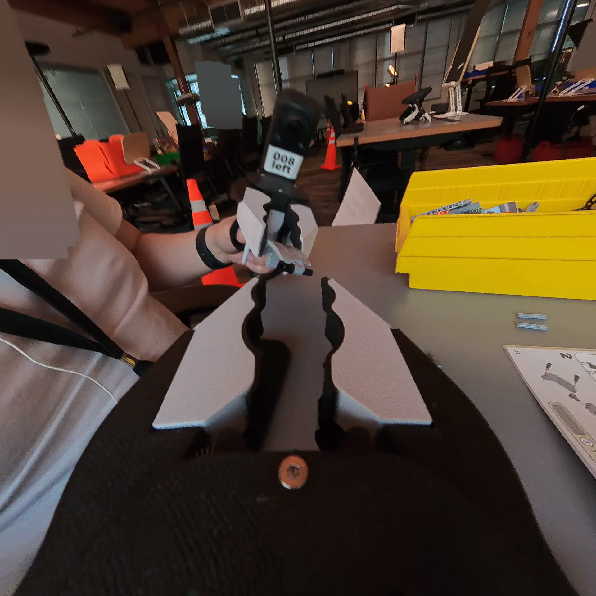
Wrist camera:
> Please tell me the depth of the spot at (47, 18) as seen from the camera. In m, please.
4.129 m.
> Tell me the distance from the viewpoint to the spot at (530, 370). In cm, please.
21.3 cm.
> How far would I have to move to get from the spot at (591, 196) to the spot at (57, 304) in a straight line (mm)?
655 mm.
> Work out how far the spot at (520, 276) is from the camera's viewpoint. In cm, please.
27.5 cm.
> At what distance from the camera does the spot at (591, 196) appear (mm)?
359 mm.
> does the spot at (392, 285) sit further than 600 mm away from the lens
No.
